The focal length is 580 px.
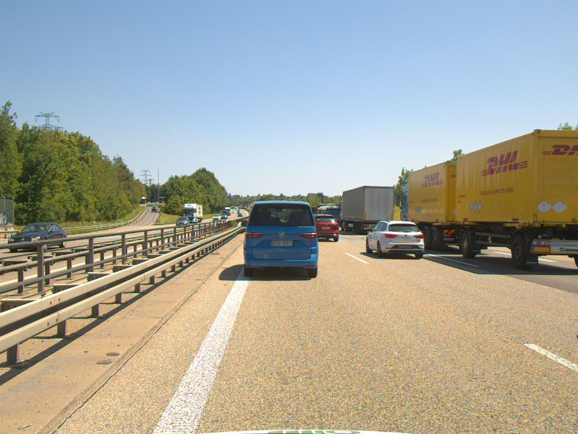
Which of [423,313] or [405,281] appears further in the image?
[405,281]

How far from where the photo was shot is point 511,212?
19021 mm

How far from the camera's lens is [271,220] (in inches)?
555

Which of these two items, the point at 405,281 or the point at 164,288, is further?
the point at 405,281

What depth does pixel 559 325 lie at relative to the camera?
873 cm

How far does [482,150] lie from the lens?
21728 millimetres

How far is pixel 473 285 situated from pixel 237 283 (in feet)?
18.1

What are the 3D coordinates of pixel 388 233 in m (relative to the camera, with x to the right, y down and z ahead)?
(3.80, 0.59, 22.23)

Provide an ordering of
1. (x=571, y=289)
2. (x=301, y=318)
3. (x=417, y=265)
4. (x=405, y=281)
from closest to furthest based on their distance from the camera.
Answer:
(x=301, y=318) < (x=571, y=289) < (x=405, y=281) < (x=417, y=265)

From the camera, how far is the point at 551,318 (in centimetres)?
929

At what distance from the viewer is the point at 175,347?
6954 millimetres

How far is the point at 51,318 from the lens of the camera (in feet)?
18.1

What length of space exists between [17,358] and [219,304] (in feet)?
15.9

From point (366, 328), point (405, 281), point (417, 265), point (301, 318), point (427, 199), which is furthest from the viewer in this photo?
point (427, 199)

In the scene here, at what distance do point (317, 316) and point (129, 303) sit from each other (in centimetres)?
315

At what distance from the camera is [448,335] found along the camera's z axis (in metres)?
7.73

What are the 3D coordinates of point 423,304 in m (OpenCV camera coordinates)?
(2.39, 1.49, 10.45)

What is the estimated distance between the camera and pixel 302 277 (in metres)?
14.9

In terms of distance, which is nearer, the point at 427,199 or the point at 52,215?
the point at 427,199

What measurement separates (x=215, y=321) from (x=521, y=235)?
12865mm

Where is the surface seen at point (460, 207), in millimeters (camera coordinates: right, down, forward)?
(7081, -356, 24169)

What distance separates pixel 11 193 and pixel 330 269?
4776cm

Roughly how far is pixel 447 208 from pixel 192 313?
1893cm
